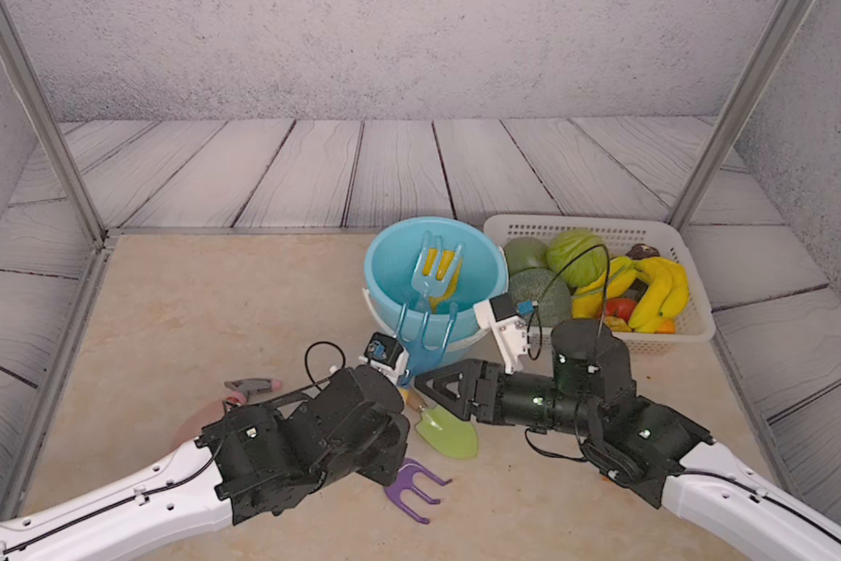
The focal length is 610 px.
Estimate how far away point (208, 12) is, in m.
0.940
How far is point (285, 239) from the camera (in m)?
1.234
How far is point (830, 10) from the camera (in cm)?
86.7
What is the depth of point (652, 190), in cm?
120.9
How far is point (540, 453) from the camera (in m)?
0.663
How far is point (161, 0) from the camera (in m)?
0.924
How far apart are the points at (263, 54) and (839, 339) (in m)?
0.950
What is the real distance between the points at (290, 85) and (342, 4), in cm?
16.5
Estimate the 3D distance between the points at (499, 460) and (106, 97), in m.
0.878
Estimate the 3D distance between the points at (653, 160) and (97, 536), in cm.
111.4
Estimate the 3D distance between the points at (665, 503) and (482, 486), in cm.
38.1
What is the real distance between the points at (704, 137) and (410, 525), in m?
0.851
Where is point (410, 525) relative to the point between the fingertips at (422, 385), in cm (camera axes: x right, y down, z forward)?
-0.2, 22.1, 13.1
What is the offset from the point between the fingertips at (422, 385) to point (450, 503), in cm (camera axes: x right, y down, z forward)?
5.7, 19.8, 15.4
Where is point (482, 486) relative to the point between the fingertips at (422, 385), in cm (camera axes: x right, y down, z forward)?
10.8, 18.0, 17.5
